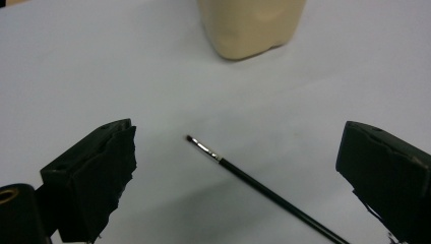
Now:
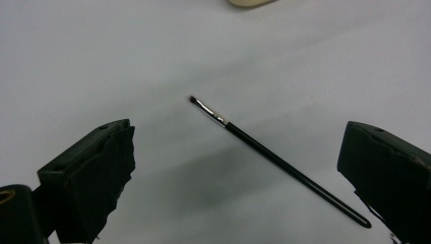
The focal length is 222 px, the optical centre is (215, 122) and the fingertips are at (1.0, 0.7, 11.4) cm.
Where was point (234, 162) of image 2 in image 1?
[229, 196]
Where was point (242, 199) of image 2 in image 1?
[237, 232]
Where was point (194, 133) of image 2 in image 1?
[190, 169]
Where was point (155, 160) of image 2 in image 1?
[153, 194]
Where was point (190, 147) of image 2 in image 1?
[187, 182]
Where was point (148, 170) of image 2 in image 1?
[147, 203]
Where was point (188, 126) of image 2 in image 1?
[185, 163]
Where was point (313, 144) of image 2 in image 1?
[303, 177]
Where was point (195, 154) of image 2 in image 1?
[191, 188]
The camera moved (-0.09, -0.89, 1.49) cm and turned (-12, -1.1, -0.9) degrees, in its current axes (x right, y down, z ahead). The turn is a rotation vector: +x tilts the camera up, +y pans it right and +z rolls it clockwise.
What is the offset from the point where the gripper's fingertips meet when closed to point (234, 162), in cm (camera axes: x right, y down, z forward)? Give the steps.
In image 1: (229, 196)
Lens distortion: small
With the camera's turn undone = (229, 196) rotated by (12, 1.1, 0.9) degrees = (232, 147)
Shift in y = 147 − 162 = -15 px
Pixels from centre = 147 − 122 = 25 px
Depth = (focal length × move down − pixels from centre × move ahead) ÷ shift = (222 × (-0.89) − 25 × 1.49) ÷ (-15) = (-197.58 − 37.25) ÷ (-15) = -234.83 ÷ (-15) = 15.7 cm
Right of the camera = (x − centre x) × depth ÷ focal length = (234 − 215) × 15.7 ÷ 222 = 1.3 cm
Down from the camera = (y − centre y) × depth ÷ focal length = (162 − 122) × 15.7 ÷ 222 = 2.8 cm
From the fingertips = (right, down, depth) − fingertips = (1.3, 2.8, 15.7) − (1.0, 0.7, 11.4) = (0.3, 2.1, 4.3) cm
Between the fingers? no
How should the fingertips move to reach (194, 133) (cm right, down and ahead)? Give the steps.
In image 1: (190, 169)
Lens distortion: small
With the camera's turn undone = (190, 169) rotated by (12, 1.1, 0.9) degrees = (194, 121)
Shift in y = 121 − 133 = -12 px
Pixels from centre = 121 − 122 = -1 px
Depth = (focal length × move down − pixels from centre × move ahead) ÷ shift = (222 × (-0.89) − (-1) × 1.49) ÷ (-12) = (-197.58 − (-1.49)) ÷ (-12) = -196.09 ÷ (-12) = 16.3 cm
Right of the camera = (x − centre x) × depth ÷ focal length = (194 − 215) × 16.3 ÷ 222 = -1.5 cm
Down from the camera = (y − centre y) × depth ÷ focal length = (133 − 122) × 16.3 ÷ 222 = 0.8 cm
From the fingertips = (right, down, depth) − fingertips = (-1.5, 0.8, 16.3) − (1.0, 0.7, 11.4) = (-2.5, 0.1, 4.9) cm
Between the fingers? no
